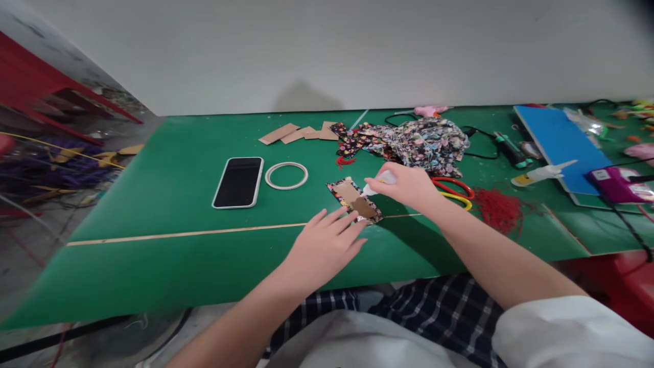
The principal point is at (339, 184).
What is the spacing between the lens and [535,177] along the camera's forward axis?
0.331m

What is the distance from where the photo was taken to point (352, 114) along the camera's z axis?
496 mm

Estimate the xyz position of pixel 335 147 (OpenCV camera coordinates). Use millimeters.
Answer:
(-10, -127, 411)

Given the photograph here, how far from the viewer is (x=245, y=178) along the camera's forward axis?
0.328 m

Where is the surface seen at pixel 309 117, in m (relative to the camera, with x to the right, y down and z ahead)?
(-0.089, -0.264, 0.474)

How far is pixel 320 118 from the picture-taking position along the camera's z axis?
0.474 m

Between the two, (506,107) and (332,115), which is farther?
(506,107)

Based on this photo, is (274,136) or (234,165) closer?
(234,165)

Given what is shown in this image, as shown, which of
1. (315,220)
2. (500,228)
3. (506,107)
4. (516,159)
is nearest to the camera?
(315,220)

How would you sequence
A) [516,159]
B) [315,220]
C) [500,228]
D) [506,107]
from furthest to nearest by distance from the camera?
[506,107] → [516,159] → [500,228] → [315,220]

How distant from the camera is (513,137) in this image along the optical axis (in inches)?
18.22

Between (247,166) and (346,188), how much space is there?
0.223 meters

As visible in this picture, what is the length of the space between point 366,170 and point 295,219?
208mm

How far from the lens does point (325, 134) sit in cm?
43.1

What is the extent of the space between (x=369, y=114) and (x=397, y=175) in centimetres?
39.5

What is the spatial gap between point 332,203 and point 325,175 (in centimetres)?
8.7

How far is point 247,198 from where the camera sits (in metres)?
0.303

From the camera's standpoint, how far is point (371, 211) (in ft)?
1.016

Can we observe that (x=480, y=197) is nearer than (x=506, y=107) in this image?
Yes

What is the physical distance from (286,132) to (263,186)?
213 millimetres

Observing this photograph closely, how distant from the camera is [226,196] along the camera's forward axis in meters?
0.304

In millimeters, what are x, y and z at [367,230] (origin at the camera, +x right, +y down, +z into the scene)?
(50, 110, 290)

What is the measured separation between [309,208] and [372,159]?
0.700 ft
